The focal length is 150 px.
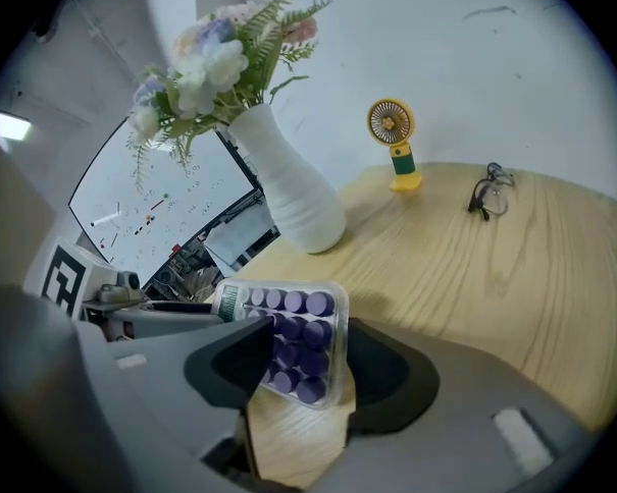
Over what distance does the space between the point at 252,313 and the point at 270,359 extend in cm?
3.8

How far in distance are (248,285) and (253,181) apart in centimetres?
83.4

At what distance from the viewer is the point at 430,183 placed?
200 mm

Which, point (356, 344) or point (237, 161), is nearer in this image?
point (356, 344)

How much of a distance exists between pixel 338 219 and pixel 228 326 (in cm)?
16.4

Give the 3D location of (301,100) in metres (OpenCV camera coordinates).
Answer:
(-0.024, -0.474, 0.381)

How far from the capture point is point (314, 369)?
83 mm

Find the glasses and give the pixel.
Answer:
(489, 194)

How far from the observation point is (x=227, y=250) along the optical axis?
92.3cm

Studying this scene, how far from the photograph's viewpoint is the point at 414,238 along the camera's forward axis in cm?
15.3

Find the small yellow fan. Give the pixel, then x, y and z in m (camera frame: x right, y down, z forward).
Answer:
(393, 138), at (0.133, -0.170, 0.192)

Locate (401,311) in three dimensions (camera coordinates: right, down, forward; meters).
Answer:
(0.077, 0.054, 0.111)

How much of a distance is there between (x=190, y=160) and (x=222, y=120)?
806 millimetres

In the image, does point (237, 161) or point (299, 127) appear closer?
point (299, 127)

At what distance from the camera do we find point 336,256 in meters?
0.20

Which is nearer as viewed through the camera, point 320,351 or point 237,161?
point 320,351

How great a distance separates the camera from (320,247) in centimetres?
20.6

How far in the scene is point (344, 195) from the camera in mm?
334

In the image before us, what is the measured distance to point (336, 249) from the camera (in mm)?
212
